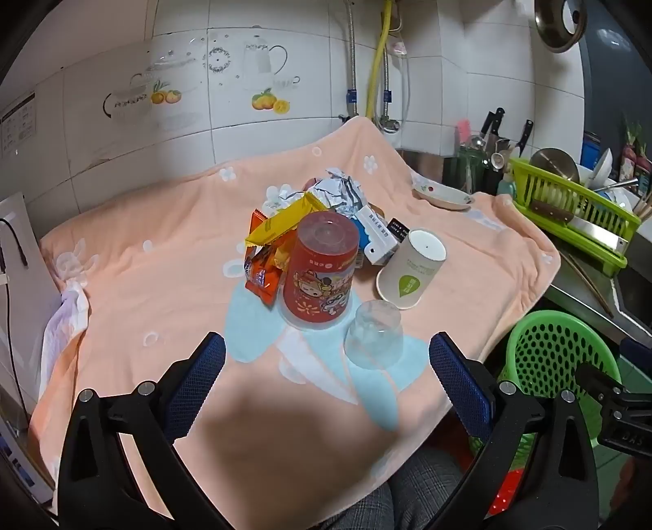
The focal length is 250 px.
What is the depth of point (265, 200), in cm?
54.2
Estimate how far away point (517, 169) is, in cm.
47.7
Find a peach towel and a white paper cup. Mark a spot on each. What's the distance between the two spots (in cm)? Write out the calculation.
Peach towel: at (163, 261), depth ≈ 40.1 cm
White paper cup: at (412, 267), depth ≈ 26.4 cm
Gap across the image ≈ 40.2 cm
Depth gap = 40.1 − 26.4 = 13.7 cm
Straight-line distance = √(gap across the image² + depth gap²) = √(40.2² + 13.7²) = 42.5 cm
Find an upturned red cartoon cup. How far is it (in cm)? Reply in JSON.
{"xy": [322, 269], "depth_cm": 21.4}
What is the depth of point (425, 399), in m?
0.201
